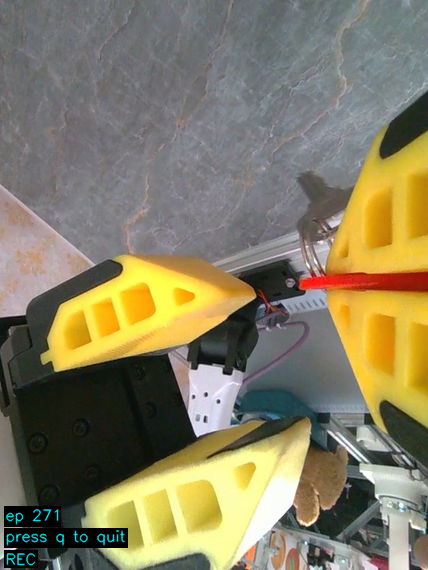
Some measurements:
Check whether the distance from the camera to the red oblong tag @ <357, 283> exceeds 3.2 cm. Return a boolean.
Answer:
True
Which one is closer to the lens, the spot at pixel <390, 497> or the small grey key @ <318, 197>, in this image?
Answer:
The small grey key @ <318, 197>
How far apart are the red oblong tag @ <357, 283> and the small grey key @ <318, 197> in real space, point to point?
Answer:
34.5 cm
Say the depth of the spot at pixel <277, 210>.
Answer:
42.3 cm
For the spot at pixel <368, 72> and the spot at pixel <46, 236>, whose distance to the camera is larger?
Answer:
The spot at pixel <46, 236>
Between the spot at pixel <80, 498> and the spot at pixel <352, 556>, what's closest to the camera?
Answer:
The spot at pixel <80, 498>
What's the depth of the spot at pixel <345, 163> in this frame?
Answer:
35.3 cm
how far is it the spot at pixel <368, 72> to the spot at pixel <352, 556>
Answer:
320.9 cm
